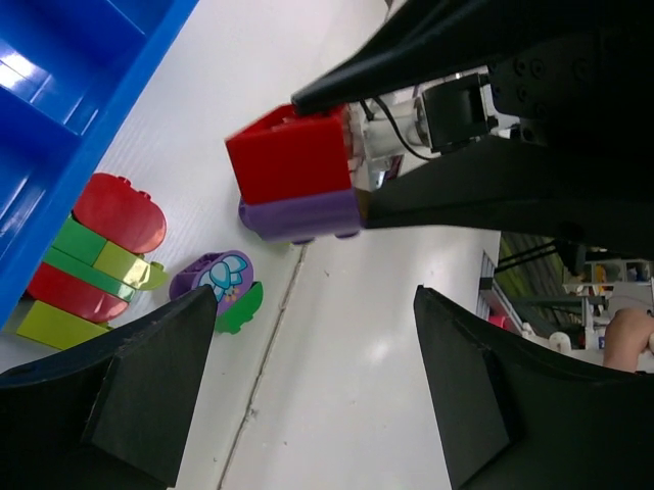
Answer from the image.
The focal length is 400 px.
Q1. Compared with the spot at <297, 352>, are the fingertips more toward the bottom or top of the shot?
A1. top

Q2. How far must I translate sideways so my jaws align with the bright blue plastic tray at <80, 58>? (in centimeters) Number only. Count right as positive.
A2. -16.0

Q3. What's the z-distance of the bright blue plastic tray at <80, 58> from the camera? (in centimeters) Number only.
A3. 26.6

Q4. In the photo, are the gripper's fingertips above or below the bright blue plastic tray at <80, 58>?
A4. below

